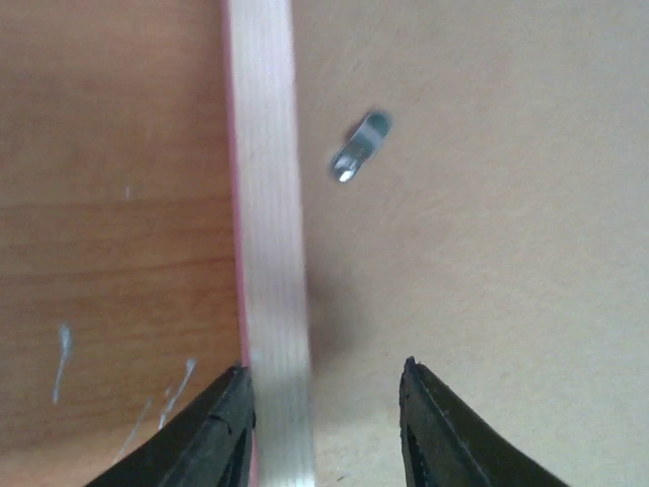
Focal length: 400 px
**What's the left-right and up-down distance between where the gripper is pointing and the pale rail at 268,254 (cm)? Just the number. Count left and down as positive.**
+1, -3

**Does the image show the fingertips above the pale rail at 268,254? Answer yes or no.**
No

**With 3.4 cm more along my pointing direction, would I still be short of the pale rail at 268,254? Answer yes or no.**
No

